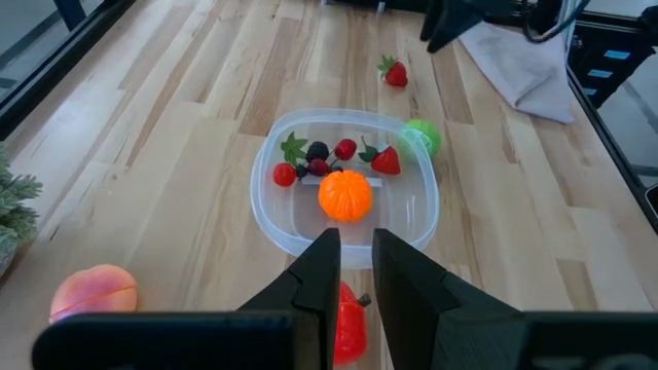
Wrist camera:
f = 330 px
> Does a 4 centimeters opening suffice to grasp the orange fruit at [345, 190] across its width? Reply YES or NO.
NO.
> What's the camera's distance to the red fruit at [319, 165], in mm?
354 millimeters.
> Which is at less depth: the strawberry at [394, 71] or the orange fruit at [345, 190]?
The orange fruit.
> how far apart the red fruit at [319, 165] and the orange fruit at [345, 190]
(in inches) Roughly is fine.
2 inches.
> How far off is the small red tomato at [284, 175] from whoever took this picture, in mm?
343 millimeters.
